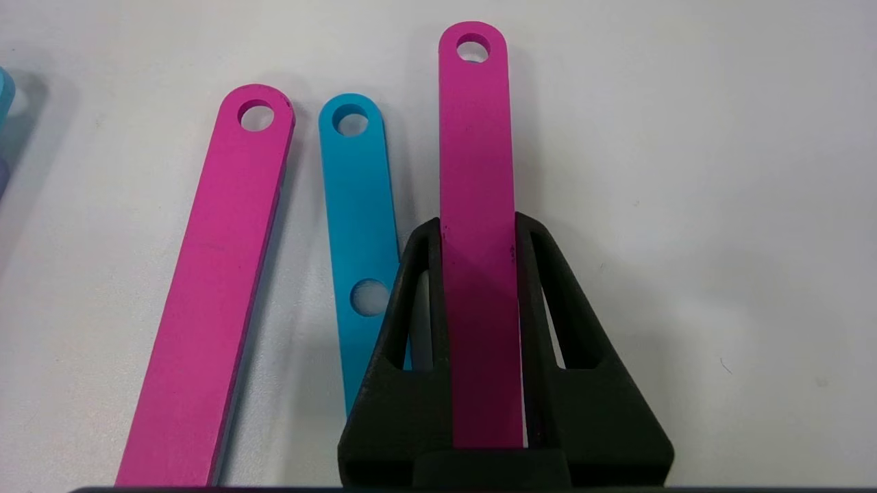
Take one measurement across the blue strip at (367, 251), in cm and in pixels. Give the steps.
Real span ~ 1.8 cm
Endpoints: (331, 255), (397, 249)
Span in the image = sqrt((397 - 331)**2 + (255 - 249)**2) = 66 px
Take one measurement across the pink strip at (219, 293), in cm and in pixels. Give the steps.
Real span ~ 2.1 cm
Endpoints: (172, 280), (252, 302)
Span in the image = sqrt((252 - 172)**2 + (302 - 280)**2) = 83 px
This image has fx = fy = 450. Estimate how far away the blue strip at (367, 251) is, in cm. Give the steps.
Distance = focal length * real span / span in the image = 450 * 1.8 / 66 = 12.3 cm
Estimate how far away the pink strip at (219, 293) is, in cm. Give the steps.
Distance = focal length * real span / span in the image = 450 * 2.1 / 83 = 11.4 cm
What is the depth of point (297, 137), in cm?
12.7
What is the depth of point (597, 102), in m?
0.137
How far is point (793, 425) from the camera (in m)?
0.119
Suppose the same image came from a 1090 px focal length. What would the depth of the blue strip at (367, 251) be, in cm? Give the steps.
Distance = focal length * real span / span in the image = 1090 * 1.8 / 66 = 29.7 cm
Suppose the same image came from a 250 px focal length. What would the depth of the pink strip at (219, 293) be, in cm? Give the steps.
Distance = focal length * real span / span in the image = 250 * 2.1 / 83 = 6.3 cm
